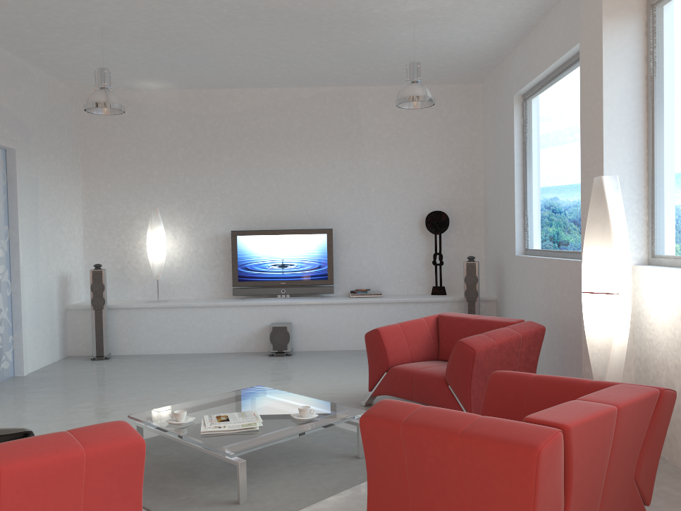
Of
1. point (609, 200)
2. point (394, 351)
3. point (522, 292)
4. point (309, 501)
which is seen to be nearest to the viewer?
point (309, 501)

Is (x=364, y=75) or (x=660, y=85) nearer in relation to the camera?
(x=660, y=85)

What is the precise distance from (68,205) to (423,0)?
206 inches

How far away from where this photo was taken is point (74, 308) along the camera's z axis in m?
7.93

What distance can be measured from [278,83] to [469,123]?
104 inches

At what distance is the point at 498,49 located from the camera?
22.9ft

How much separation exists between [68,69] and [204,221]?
2.49 meters

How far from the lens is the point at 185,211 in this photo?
8.56 meters

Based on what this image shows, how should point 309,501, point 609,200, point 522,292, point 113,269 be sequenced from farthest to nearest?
point 113,269 → point 522,292 → point 609,200 → point 309,501

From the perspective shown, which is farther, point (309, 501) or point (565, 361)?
point (565, 361)

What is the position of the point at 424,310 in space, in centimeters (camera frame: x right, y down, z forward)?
(108, 70, 802)

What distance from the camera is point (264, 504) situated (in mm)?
3344

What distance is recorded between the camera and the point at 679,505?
3.25 metres

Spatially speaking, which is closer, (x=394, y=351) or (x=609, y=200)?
(x=609, y=200)

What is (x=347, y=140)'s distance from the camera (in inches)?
337

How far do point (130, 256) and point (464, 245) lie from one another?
181 inches

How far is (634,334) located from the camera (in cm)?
431

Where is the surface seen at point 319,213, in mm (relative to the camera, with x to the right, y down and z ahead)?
(-286, -576, 8585)

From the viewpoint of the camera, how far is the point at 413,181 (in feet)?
28.2

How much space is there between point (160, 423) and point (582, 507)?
2542mm

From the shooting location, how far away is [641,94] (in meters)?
4.29

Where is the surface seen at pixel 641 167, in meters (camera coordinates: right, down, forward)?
(2.07, -0.60, 4.30)

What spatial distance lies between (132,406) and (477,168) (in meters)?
5.46
